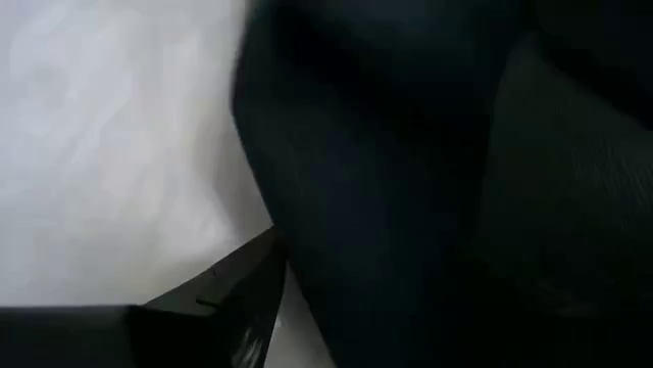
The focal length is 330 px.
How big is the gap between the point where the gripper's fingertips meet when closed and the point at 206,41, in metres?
0.086

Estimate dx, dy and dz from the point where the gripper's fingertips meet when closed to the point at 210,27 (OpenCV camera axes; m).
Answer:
(-0.052, -0.074, 0.006)

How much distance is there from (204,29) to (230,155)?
47mm

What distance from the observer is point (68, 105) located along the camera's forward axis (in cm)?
9.1

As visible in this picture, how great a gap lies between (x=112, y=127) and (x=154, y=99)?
0.014 meters

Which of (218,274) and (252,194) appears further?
(252,194)

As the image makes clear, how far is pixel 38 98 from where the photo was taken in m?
0.088

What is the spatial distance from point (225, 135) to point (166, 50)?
0.033 meters

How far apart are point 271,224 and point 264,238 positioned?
0.033 feet

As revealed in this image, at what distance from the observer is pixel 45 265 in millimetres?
79

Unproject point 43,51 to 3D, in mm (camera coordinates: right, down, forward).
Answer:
(-81, -38, 93)

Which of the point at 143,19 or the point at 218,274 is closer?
the point at 218,274

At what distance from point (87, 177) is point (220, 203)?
0.115 ft

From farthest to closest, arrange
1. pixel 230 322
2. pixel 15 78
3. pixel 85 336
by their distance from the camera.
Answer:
pixel 15 78, pixel 230 322, pixel 85 336

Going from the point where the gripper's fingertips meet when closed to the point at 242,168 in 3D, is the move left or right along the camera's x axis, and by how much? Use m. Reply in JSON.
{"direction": "left", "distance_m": 0.038}

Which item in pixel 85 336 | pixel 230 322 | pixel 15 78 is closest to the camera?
pixel 85 336

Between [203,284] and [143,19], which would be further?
[143,19]

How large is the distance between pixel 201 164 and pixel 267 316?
49 millimetres

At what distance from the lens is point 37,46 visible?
0.092 metres

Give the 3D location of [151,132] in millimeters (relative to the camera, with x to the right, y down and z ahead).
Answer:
(-52, -16, 97)

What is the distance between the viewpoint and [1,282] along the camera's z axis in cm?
7.5

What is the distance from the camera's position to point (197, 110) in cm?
10.5

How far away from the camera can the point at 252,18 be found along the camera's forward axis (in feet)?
0.402

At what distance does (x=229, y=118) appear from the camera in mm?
108

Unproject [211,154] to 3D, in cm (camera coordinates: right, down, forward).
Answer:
(-3.6, -1.0, 10.3)

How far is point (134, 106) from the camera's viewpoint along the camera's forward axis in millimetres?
97
